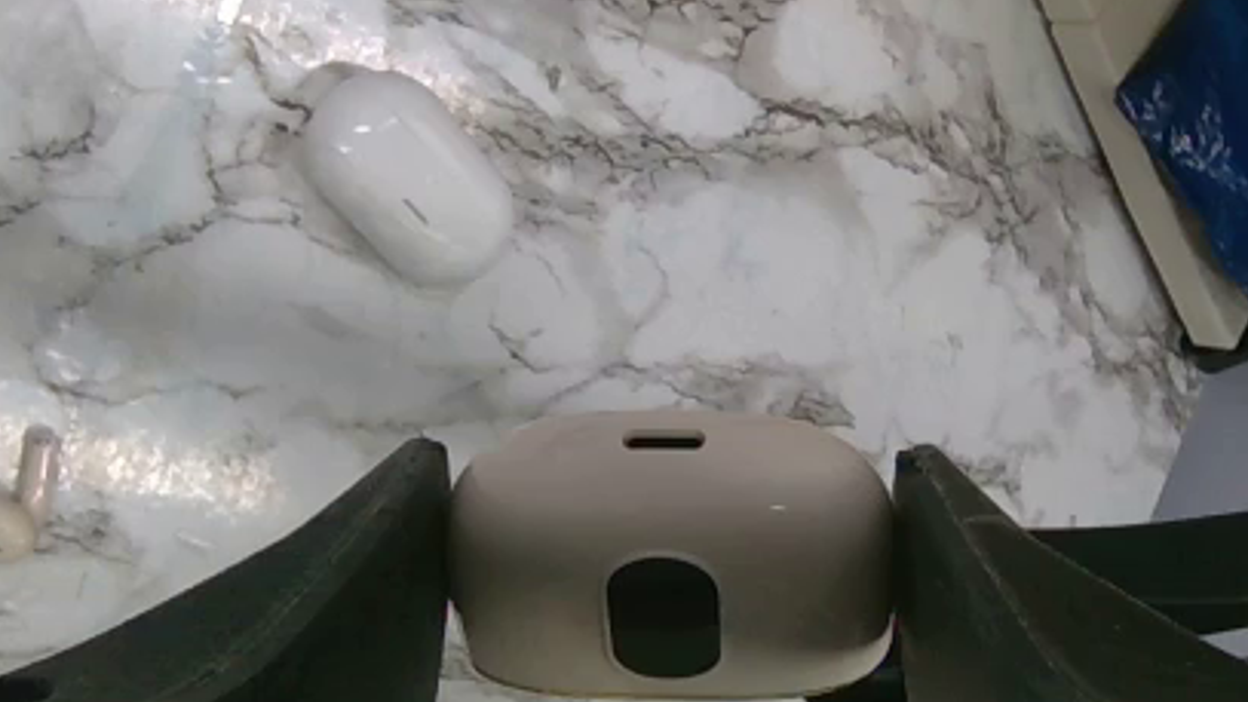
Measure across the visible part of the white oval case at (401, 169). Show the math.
Real span ~ 4.0 cm
Opposite edges: (347, 224), (453, 118)
Span in the image = sqrt((453 - 347)**2 + (224 - 118)**2) = 150 px
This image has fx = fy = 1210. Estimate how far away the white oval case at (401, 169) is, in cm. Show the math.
Depth = focal length * real span / span in the image = 1210 * 4.0 / 150 = 32.3 cm
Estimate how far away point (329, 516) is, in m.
0.115
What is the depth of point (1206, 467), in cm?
74.5
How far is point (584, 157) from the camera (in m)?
0.381
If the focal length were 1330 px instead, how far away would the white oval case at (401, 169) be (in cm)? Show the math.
Depth = focal length * real span / span in the image = 1330 * 4.0 / 150 = 35.5 cm
